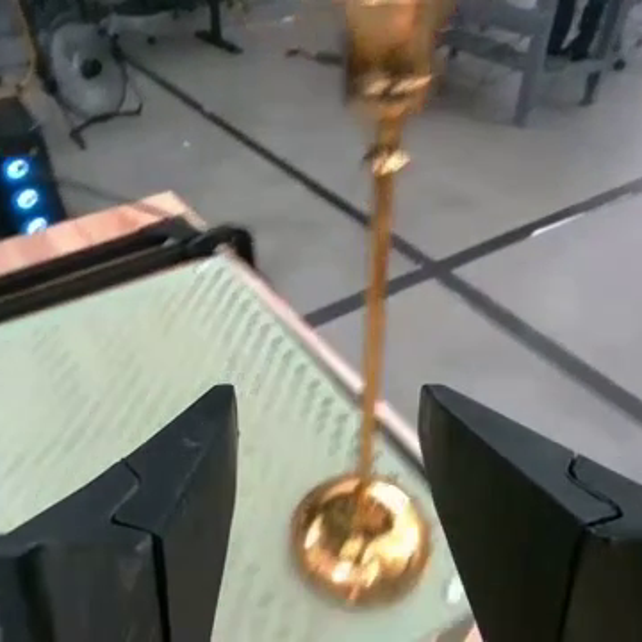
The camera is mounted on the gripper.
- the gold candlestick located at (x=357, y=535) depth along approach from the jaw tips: 12.5cm
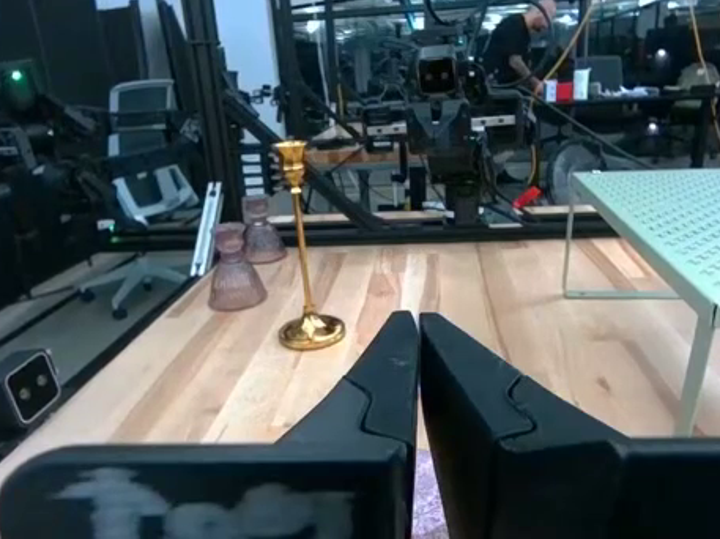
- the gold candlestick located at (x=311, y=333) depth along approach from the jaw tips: 34.6cm
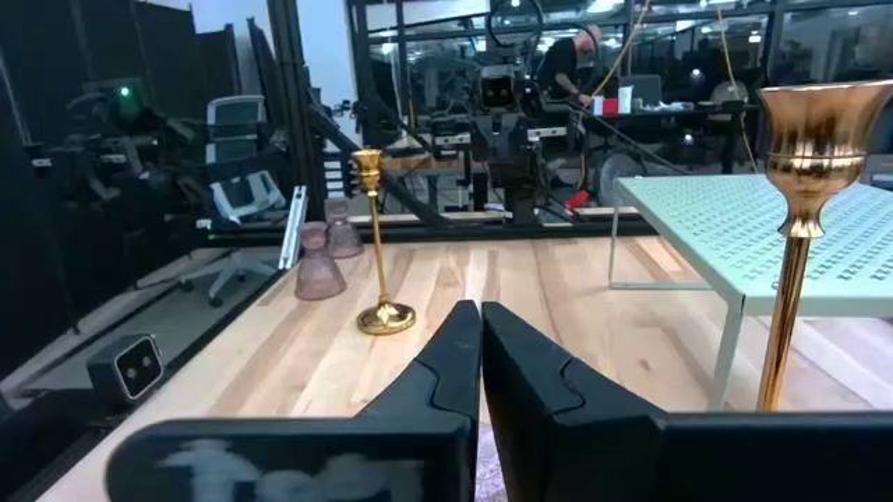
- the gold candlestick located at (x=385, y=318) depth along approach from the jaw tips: 34.8cm
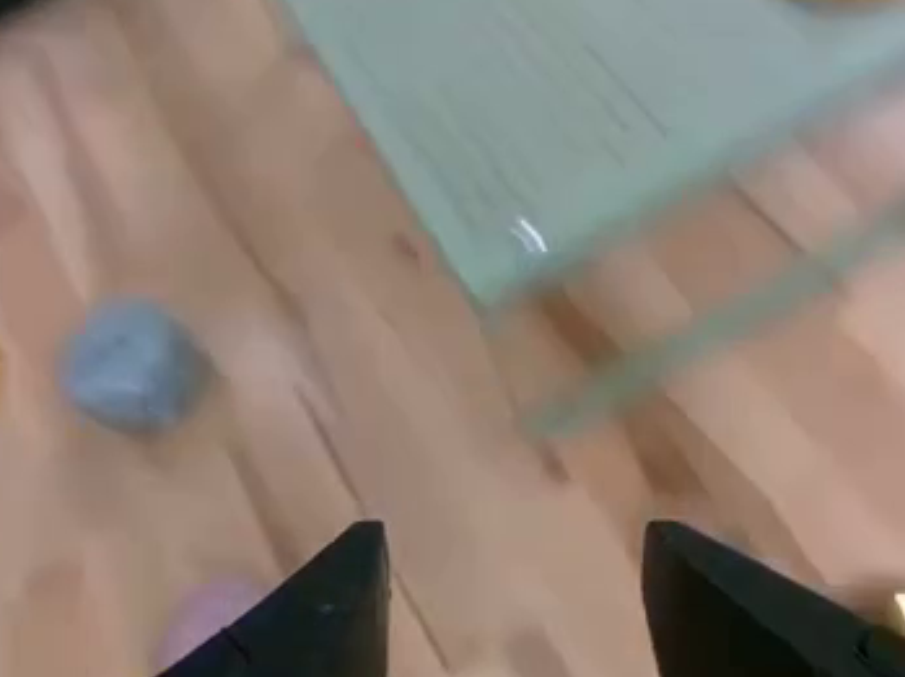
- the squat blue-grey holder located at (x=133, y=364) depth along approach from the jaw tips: 28.1cm
